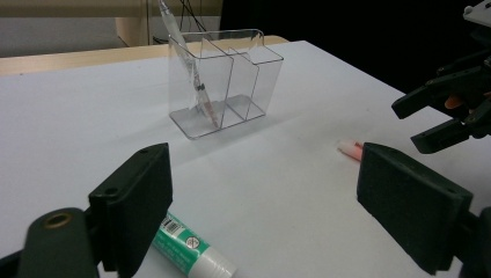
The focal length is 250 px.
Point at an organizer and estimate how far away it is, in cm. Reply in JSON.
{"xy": [224, 67], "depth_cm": 25.2}
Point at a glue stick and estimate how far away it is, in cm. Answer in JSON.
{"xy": [195, 257], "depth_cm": 16.9}
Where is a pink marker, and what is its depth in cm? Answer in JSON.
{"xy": [350, 147], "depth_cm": 32.3}
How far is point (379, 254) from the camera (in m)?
0.227
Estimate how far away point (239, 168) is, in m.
0.272
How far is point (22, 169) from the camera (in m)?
0.219
